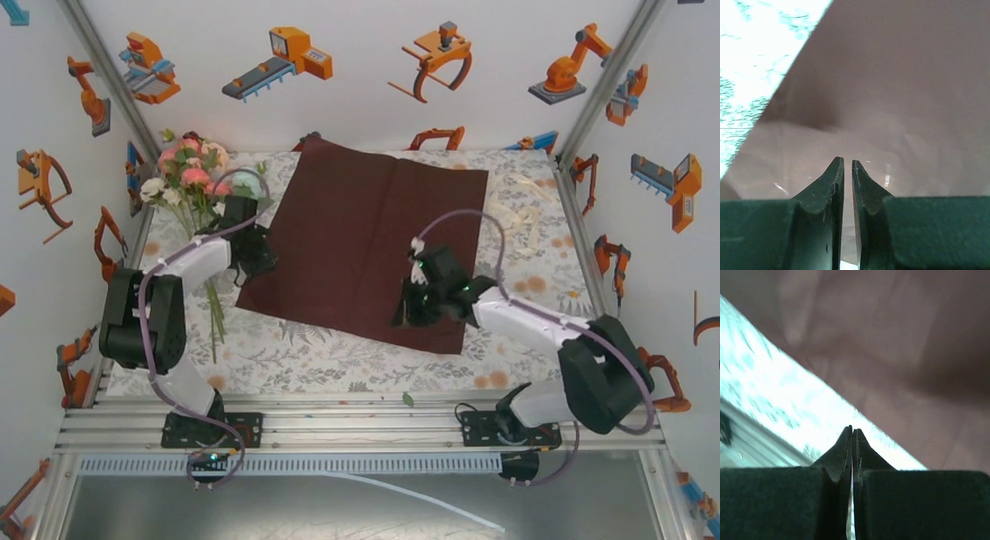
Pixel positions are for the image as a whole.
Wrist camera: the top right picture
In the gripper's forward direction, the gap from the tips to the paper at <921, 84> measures 60 mm.
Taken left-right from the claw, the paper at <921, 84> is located 57 mm right.
